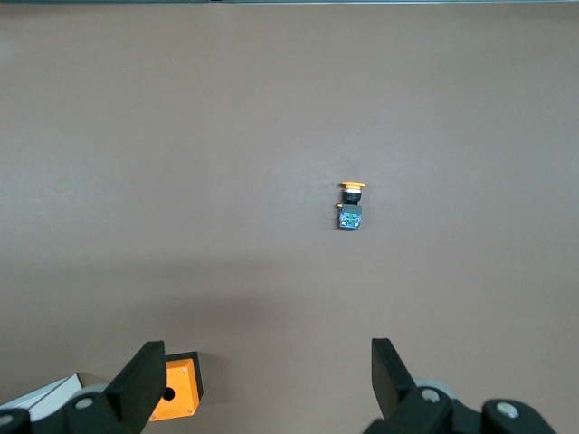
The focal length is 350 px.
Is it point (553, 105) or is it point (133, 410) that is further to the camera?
point (553, 105)

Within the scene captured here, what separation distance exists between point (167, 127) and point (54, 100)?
198 mm

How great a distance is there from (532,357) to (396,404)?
644mm

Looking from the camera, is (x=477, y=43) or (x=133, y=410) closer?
(x=133, y=410)

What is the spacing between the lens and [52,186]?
591 mm

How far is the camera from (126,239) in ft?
1.948

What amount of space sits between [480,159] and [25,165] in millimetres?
775

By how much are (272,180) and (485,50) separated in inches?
16.67

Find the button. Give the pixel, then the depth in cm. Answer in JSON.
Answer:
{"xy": [351, 205], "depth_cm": 56.7}

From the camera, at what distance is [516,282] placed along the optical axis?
0.598 metres

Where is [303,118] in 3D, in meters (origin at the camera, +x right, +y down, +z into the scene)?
(0.020, -0.168, 0.591)

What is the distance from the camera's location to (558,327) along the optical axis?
59.9 cm

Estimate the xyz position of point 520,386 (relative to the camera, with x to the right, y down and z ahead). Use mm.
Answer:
(397, 292, 601)

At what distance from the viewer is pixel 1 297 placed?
59.4 centimetres

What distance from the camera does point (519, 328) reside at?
23.59 inches

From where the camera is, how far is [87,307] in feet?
1.953

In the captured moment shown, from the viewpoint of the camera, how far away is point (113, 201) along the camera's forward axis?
1.943ft
